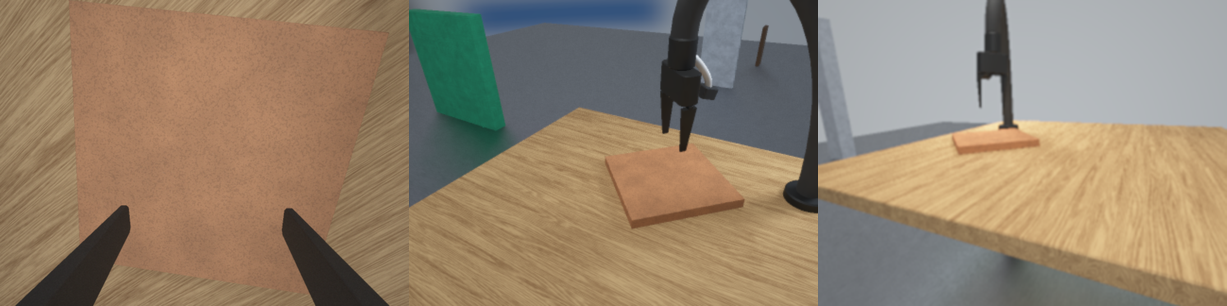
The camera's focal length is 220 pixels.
Compute the norm of the vector from the surface at (198, 126) to the surface at (319, 113). Report lengths in inches. Roughly is fine. Reply in plain English.
Approximately 4 inches.
Compute the norm of the vector from the box located at (214, 134) to the surface at (211, 227). Report lengths in inches. Roughly is fine. Reply in plain English.
Approximately 4 inches.
Compute the norm of the vector from the surface at (240, 253) to the surface at (192, 85). Report lengths in inches. Roughly is fine. Reply in plain English.
Approximately 6 inches.
